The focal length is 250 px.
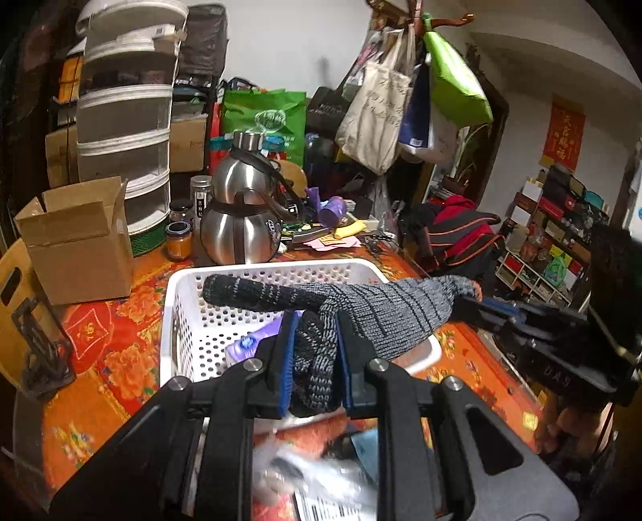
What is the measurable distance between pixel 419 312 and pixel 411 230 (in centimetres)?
88.3

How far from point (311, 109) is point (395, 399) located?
4.580 feet

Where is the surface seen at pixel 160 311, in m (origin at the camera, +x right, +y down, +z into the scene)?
(-0.274, 0.103, 0.367)

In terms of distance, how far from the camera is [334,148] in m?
1.155

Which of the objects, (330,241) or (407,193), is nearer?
(330,241)

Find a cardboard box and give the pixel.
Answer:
(80, 237)

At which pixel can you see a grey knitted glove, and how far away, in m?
(373, 317), 0.137 m

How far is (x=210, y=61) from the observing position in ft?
2.166

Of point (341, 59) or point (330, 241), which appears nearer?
point (330, 241)

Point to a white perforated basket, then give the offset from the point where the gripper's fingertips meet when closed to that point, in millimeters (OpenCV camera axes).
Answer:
(177, 321), offset (-163, 45, 121)

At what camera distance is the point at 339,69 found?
119.4cm

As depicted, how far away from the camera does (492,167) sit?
2448 mm

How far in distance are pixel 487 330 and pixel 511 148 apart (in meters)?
3.347

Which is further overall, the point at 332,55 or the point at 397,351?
the point at 332,55

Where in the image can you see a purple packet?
(257, 341)

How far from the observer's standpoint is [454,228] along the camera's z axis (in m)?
0.815

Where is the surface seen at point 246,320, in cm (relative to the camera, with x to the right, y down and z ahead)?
(-11.0, 10.8, 37.5)

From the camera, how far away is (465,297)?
0.153 m

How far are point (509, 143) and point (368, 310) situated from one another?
11.248 feet

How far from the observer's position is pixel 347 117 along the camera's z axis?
775 millimetres

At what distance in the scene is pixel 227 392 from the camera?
0.066 m
